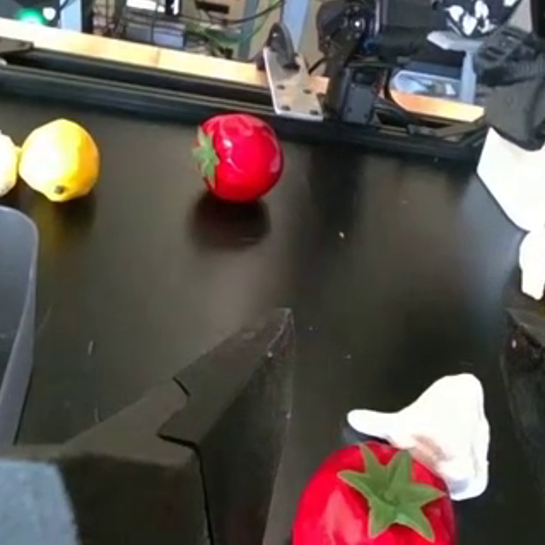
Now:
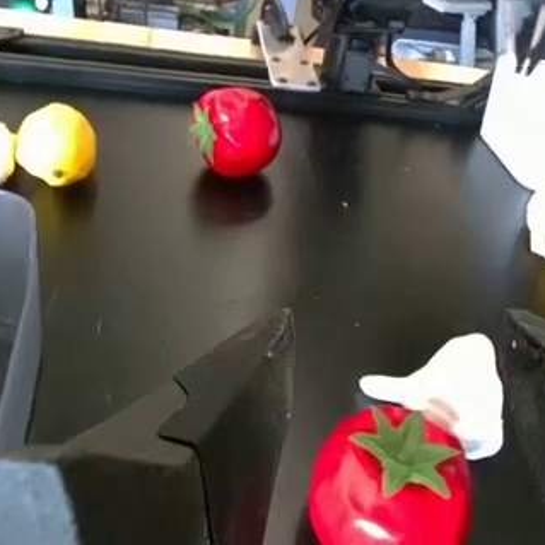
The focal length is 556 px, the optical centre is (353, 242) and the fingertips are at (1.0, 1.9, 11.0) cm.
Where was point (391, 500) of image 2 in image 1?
[375, 541]
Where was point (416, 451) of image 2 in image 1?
[402, 491]
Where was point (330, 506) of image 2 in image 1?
[315, 542]
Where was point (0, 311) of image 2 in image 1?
out of view
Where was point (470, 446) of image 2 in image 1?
[455, 487]
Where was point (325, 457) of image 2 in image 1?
[312, 493]
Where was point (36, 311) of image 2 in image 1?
[31, 325]
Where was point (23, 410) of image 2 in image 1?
[13, 420]
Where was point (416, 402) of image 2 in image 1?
[403, 439]
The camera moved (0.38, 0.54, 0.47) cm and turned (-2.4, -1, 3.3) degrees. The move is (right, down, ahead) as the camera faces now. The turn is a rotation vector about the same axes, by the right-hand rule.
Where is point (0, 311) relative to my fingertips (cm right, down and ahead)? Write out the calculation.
Match in image 1: out of view, so can't triangulate
Depth ≈ 27.7 cm
Right of the camera ≈ -17.8 cm
Down from the camera ≈ 3.5 cm
From the fingertips = (right, down, depth) - fingertips = (-17.8, 3.5, 27.7) - (1.0, 1.9, 11.0) = (-18.8, 1.6, 16.7) cm
Between the fingers? no
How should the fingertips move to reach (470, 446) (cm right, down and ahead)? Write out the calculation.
Match in image 1: (455, 487)
Lens distortion: small
Corrected for the turn = (455, 487) rotated by (2.4, 1, -3.3) degrees = (476, 454)
Parallax in y = 454 - 446 = 8 px, too small to triangulate
Depth ≈ 26.8 cm
Right of the camera = (x - centre x) · depth / focal length = (470 - 353) · 26.8 / 556 = 5.6 cm
Down from the camera = (y - centre y) · depth / focal length = (446 - 242) · 26.8 / 556 = 9.8 cm
From the fingertips = (right, down, depth) - fingertips = (5.6, 9.8, 26.8) - (1.0, 1.9, 11.0) = (4.6, 7.9, 15.8) cm
Between the fingers? no
